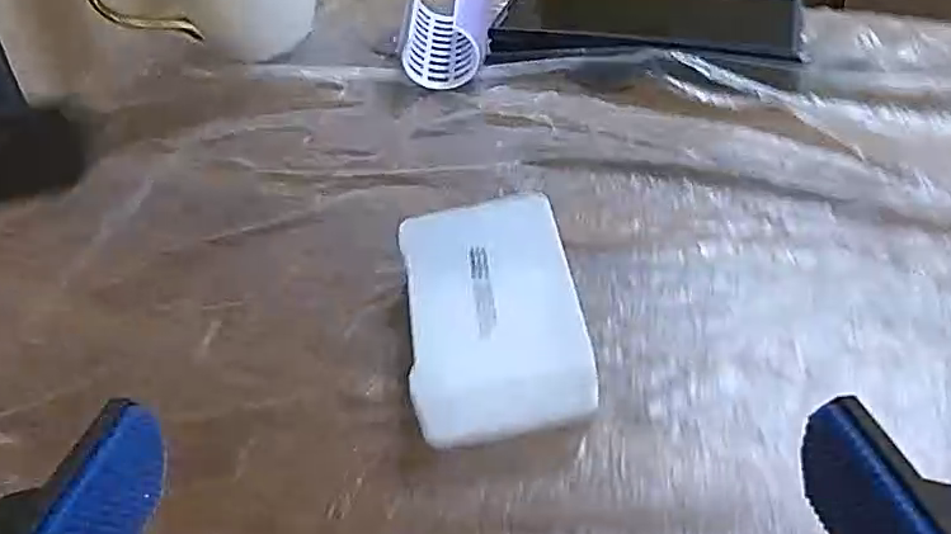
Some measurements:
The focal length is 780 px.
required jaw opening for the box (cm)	5.4
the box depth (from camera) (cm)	24.3
